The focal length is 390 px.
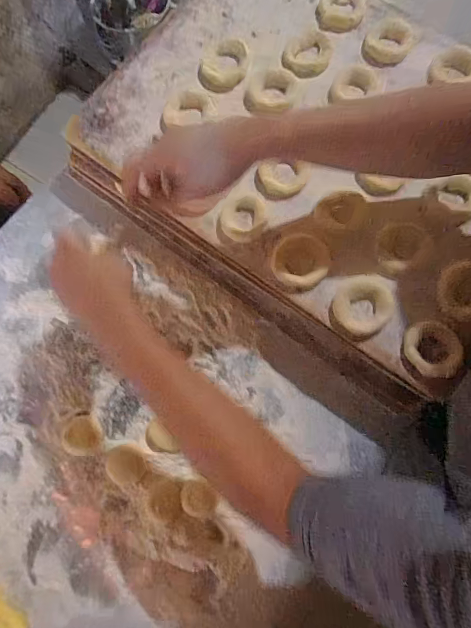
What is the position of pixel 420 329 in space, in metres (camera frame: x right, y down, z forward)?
(0.208, 0.017, 0.429)

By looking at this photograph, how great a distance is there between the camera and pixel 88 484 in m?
0.507

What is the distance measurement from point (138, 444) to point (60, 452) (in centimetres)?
10.5

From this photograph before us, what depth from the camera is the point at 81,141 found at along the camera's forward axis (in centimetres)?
54.0

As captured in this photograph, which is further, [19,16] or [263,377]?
[19,16]

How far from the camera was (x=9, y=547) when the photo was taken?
503 mm

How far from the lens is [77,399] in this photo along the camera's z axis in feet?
1.757

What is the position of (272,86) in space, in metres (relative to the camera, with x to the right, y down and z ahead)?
(0.050, -0.303, 0.520)

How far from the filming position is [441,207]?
456 millimetres

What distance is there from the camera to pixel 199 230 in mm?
497

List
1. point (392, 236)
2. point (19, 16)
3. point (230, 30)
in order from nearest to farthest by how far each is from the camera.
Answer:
point (392, 236) < point (230, 30) < point (19, 16)

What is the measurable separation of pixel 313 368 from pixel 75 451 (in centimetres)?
33.4

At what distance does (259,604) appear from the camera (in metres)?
0.458

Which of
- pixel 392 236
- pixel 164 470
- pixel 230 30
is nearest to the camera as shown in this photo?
pixel 392 236

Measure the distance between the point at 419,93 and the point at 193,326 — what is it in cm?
37.3

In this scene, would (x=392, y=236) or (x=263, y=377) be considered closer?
(x=392, y=236)

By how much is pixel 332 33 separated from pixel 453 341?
44.5 centimetres

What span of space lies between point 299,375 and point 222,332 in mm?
121

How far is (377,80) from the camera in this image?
1.693ft

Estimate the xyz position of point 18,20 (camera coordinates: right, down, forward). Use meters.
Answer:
(-0.779, -1.058, 1.436)

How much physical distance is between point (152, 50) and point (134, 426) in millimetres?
529

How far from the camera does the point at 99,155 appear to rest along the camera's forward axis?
538 mm
